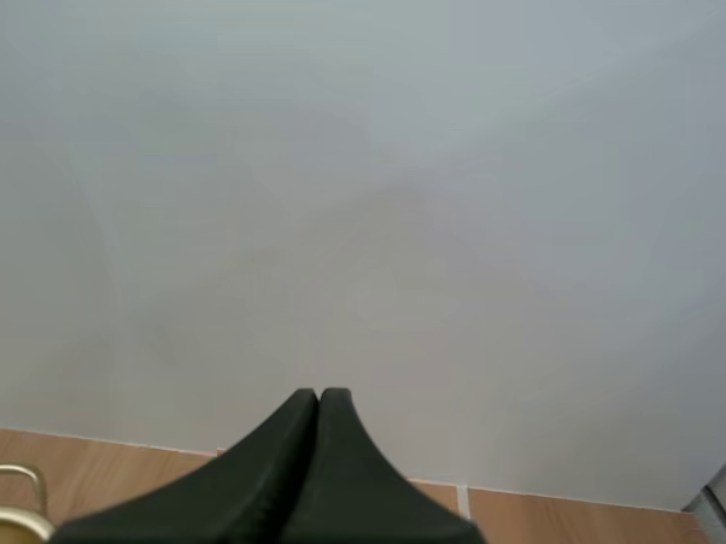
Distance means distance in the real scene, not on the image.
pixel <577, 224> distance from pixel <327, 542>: 33.4 centimeters
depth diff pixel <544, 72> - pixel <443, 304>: -9.8 centimeters
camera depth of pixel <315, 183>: 33.0 centimeters
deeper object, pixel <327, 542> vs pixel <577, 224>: Pixel <577, 224>
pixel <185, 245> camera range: 36.6 centimeters
